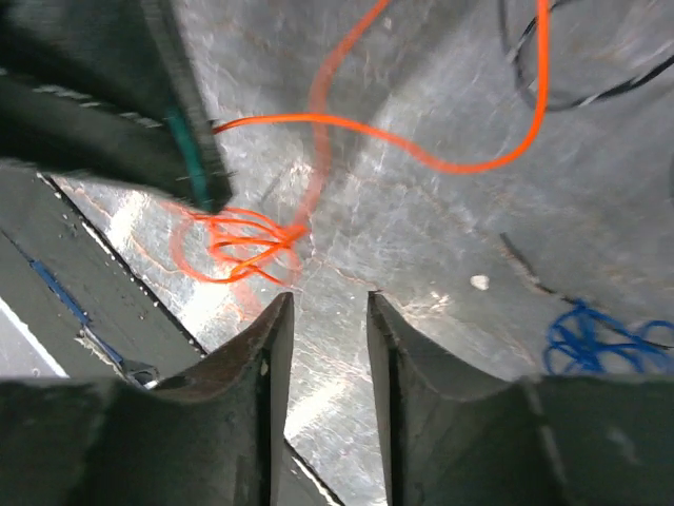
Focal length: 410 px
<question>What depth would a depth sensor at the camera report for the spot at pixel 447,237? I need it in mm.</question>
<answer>177</answer>
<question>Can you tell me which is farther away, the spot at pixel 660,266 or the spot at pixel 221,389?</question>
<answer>spot at pixel 660,266</answer>
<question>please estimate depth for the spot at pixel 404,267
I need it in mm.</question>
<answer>187</answer>
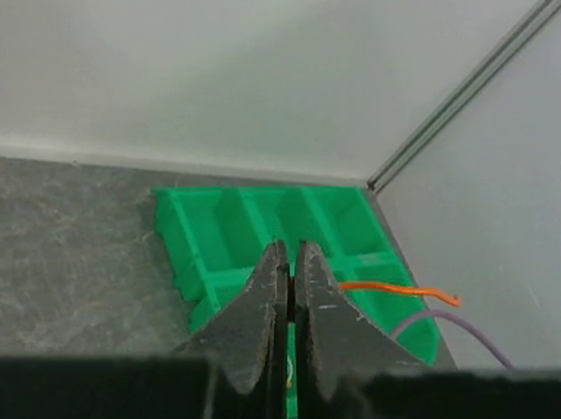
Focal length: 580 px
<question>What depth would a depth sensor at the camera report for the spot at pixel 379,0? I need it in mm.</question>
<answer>804</answer>
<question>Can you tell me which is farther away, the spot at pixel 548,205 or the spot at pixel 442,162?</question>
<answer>spot at pixel 442,162</answer>
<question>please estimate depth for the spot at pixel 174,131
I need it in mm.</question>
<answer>897</answer>
